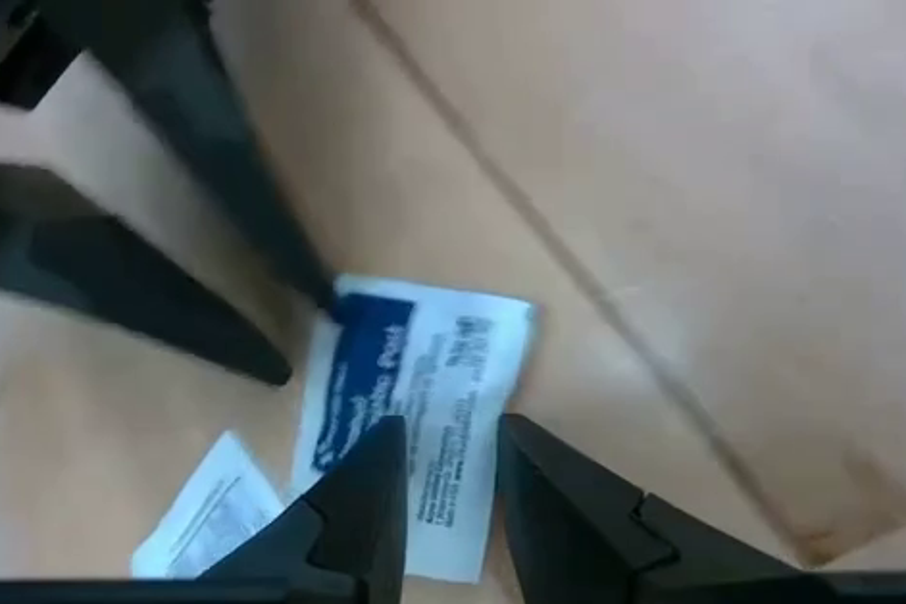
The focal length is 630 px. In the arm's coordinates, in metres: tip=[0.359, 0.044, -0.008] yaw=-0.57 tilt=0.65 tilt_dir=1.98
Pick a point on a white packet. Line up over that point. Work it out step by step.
White packet: pixel (420, 358)
Where the gripper would land: (467, 451)
Offset right in the picture ~ -0.009 m
Offset up in the picture ~ 0.016 m
Picture right, in the arm's axes = (cos(yaw), sin(yaw)) = (cos(-0.57), sin(-0.57)) = (0.842, -0.540)
Picture up, in the arm's axes = (-sin(yaw), cos(yaw)) = (0.540, 0.842)
Move = offset right * picture right + offset up * picture up = -0.009 * (0.842, -0.540) + 0.016 * (0.540, 0.842) = (0.001, 0.018) m
Goal = tip + move = (0.359, 0.044) + (0.001, 0.018) = (0.360, 0.062) m
Length of the move = sqrt(0.001**2 + 0.018**2) = 0.018 m
Lined up before the move (within 0.02 m)? 0.018 < 0.02, so yes
